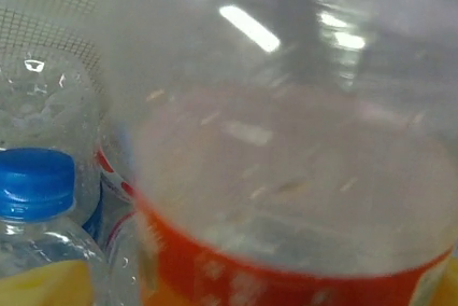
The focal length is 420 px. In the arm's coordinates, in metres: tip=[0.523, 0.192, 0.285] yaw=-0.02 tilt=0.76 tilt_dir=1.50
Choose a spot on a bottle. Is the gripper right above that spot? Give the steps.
Bottle: pixel (25, 231)
Where the gripper would land: (247, 277)
Error right in the picture: about -0.076 m
Error up in the picture: about 0.014 m
Picture right, in the arm's axes = (cos(yaw), sin(yaw)) = (cos(-0.02), sin(-0.02)) = (1.000, -0.020)
Picture up, in the arm's axes = (-sin(yaw), cos(yaw)) = (0.020, 1.000)
Move = error right * picture right + error up * picture up = -0.076 * (1.000, -0.020) + 0.014 * (0.020, 1.000) = (-0.076, 0.016) m
New position = tip + move = (0.523, 0.192) + (-0.076, 0.016) = (0.447, 0.208) m
Length of the move = sqrt((-0.076)^2 + 0.016^2) = 0.078 m
Lined up (within 0.02 m)? 0.078 >= 0.02, so no
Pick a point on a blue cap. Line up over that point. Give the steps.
Blue cap: pixel (27, 181)
Where the gripper would land: (247, 277)
Error right in the picture: about -0.074 m
Error up in the picture: about 0.031 m
Picture right, in the arm's axes = (cos(yaw), sin(yaw)) = (cos(-0.02), sin(-0.02)) = (1.000, -0.020)
Picture up, in the arm's axes = (-sin(yaw), cos(yaw)) = (0.020, 1.000)
Move = error right * picture right + error up * picture up = -0.074 * (1.000, -0.020) + 0.031 * (0.020, 1.000) = (-0.073, 0.032) m
New position = tip + move = (0.523, 0.192) + (-0.073, 0.032) = (0.450, 0.224) m
Length of the move = sqrt((-0.073)^2 + 0.032^2) = 0.080 m
Lined up already (within 0.02 m)? 0.080 >= 0.02, so no
